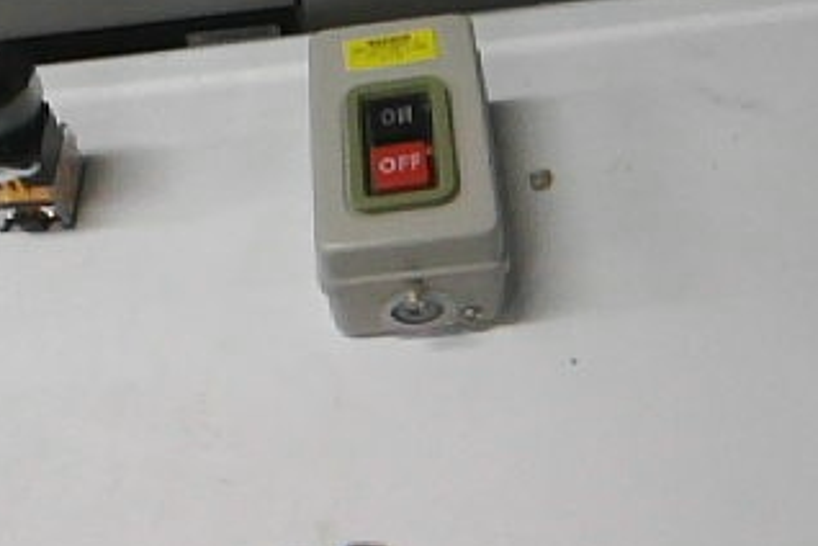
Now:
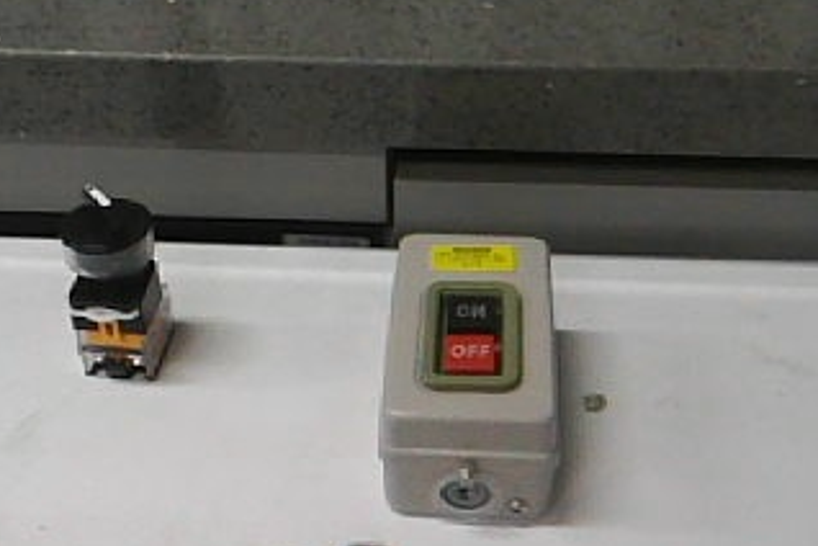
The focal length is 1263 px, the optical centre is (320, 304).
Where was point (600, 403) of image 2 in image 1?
[547, 179]
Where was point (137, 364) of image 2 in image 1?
[51, 215]
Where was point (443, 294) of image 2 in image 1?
[364, 100]
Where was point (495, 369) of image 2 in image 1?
[429, 180]
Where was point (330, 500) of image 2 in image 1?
[279, 335]
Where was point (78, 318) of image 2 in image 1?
out of view
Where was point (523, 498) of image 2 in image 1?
[477, 305]
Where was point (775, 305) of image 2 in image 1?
[720, 36]
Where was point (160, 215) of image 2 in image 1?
[46, 34]
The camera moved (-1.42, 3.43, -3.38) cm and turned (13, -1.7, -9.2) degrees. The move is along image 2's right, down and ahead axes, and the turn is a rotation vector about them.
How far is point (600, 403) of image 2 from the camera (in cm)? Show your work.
Same point in image 1: (547, 179)
Lens distortion: small
Corrected for the turn = (547, 179) rotated by (-13, 1.7, 9.2) degrees = (582, 507)
Disparity in y = 507 − 403 = 104 px
Pixels from centre = 507 − 304 = 203 px
Depth = (focal length × move down − pixels from centre × move ahead) ÷ disparity = (1263 × 3.43 − 203 × (-3.38)) ÷ 104 = (4332.09 − (-686.14)) ÷ 104 = 5018.23 ÷ 104 = 48.3 cm
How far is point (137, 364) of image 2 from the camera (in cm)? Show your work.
Same point in image 1: (51, 215)
Lens distortion: small
Corrected for the turn = (51, 215) rotated by (-13, 1.7, 9.2) degrees = (83, 463)
Disparity in y = 463 − 364 = 99 px
Pixels from centre = 463 − 304 = 159 px
Depth = (focal length × move down − pixels from centre × move ahead) ÷ disparity = (1263 × 3.43 − 159 × (-3.38)) ÷ 99 = (4332.09 − (-537.42)) ÷ 99 = 4869.51 ÷ 99 = 49.2 cm
